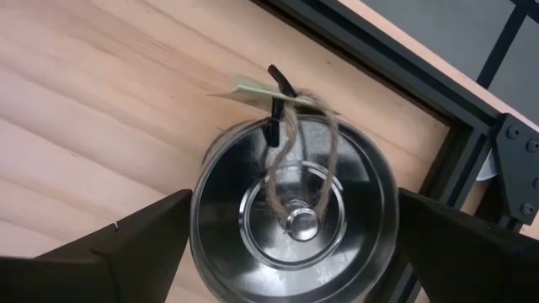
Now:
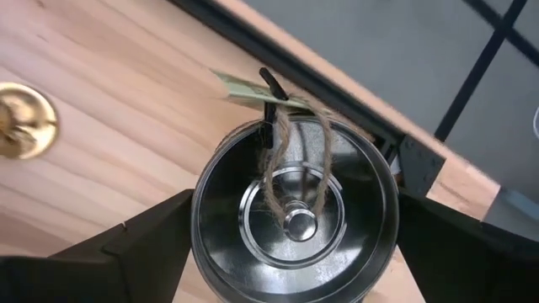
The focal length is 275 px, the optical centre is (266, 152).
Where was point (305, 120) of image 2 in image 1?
moved
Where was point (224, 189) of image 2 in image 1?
moved
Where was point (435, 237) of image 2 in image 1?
on the gripper
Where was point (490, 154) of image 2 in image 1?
hidden
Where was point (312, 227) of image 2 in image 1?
moved
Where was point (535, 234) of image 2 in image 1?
out of view
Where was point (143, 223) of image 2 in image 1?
on the gripper
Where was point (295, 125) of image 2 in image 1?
moved
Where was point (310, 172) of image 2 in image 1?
moved
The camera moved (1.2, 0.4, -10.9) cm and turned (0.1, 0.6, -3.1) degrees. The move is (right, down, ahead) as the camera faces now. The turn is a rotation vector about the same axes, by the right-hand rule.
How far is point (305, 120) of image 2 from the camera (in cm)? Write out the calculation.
Match in image 1: it moved, so can't triangulate
Depth ≈ 9.8 cm
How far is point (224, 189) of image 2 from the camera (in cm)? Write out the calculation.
Match in image 1: it moved, so can't triangulate
Depth ≈ 9.8 cm
